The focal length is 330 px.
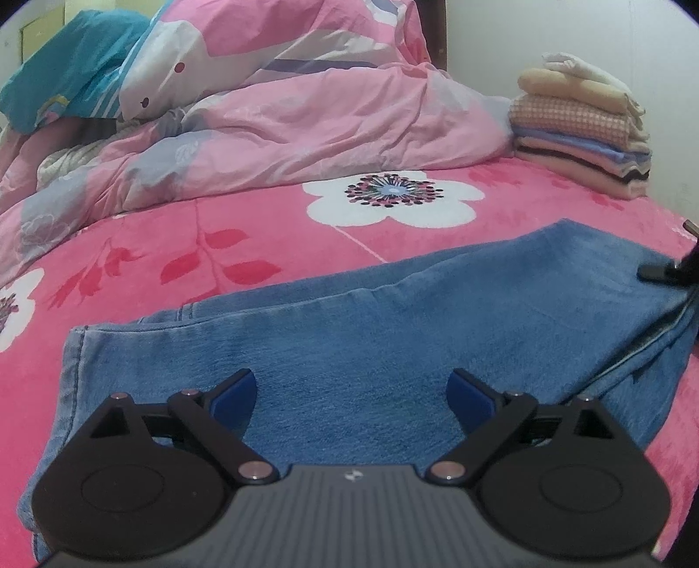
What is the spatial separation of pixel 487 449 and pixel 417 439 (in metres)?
0.072

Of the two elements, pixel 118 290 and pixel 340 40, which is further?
pixel 340 40

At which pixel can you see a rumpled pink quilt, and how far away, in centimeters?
(284, 114), 49.4 centimeters

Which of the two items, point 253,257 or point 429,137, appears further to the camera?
point 429,137

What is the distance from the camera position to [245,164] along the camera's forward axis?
0.441 metres

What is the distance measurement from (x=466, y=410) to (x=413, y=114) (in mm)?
539

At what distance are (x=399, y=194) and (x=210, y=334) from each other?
33.2cm

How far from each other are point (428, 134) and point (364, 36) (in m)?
0.272

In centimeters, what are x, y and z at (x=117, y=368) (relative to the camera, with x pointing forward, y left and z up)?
(13.6, 12.2, -3.6)

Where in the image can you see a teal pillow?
(74, 66)

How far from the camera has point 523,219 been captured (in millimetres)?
345

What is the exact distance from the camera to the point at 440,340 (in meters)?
0.177

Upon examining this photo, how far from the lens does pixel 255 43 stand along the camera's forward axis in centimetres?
46.0

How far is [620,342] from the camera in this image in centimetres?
15.5

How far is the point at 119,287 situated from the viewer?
0.274 metres

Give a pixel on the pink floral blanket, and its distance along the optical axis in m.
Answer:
(175, 245), 0.336 m

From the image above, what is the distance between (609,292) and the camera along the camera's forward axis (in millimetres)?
198

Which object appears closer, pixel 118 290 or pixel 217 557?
pixel 217 557

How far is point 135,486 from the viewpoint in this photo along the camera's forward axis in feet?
0.151

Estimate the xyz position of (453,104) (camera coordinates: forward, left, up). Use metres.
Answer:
(0.536, -0.199, 0.383)
